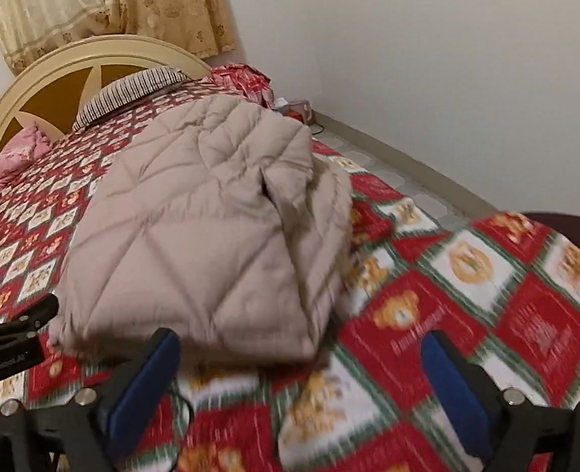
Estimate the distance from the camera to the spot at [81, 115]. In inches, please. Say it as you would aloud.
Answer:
forty-six inches
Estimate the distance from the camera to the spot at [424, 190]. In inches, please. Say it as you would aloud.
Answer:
fifty-two inches
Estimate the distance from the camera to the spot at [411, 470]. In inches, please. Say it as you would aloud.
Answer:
four inches
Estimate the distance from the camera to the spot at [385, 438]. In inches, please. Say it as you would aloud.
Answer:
five inches
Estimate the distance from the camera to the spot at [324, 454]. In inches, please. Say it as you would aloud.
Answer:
five inches
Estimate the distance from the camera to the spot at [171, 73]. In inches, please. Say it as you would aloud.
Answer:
fifty inches
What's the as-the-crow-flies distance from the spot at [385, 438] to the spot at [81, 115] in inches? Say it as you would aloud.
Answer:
sixty-four inches
